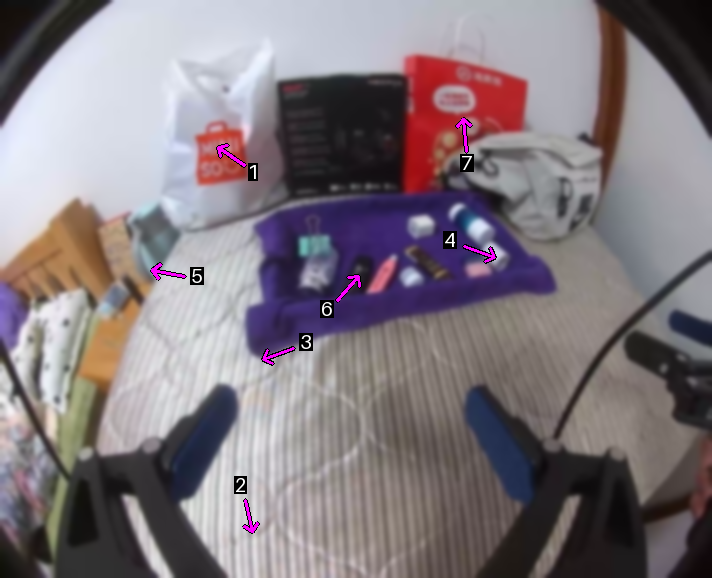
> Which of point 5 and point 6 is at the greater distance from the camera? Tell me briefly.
Point 5 is the more distant one.
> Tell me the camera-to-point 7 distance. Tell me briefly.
Maybe 35.2 cm.
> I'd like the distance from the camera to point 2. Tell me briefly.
Its depth is about 15.8 cm.
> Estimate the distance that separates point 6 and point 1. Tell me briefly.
That's roughly 29.6 cm.
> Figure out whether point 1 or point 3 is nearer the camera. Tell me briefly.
Point 3 is nearer.
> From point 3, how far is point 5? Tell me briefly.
I'd say 38.7 cm.
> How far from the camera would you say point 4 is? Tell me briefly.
Its depth is about 32.3 cm.
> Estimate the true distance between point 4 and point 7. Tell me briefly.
About 25.2 cm, straight-line.
